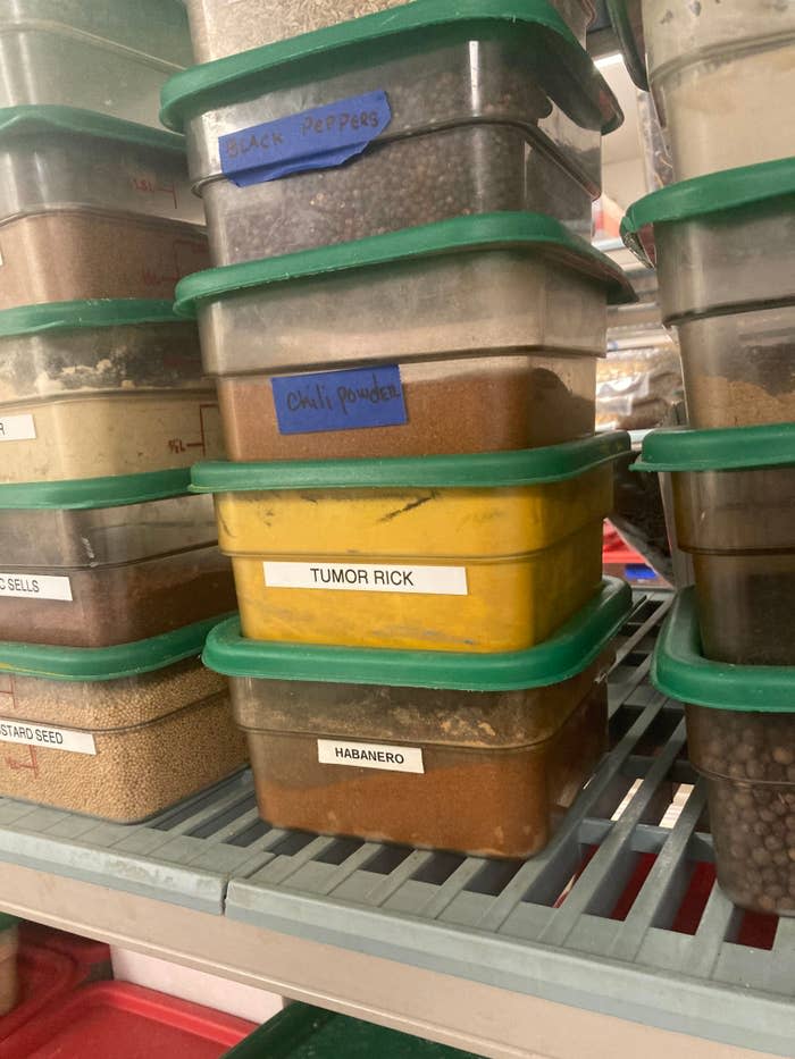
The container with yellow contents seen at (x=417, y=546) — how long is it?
Around 17.6 centimetres.
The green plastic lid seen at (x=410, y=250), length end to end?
Around 19.6 centimetres.
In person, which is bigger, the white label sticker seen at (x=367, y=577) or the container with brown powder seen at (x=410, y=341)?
The container with brown powder.
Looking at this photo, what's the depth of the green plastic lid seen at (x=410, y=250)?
Around 53.4 centimetres.
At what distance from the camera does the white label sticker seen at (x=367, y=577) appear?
Around 58.0 centimetres.
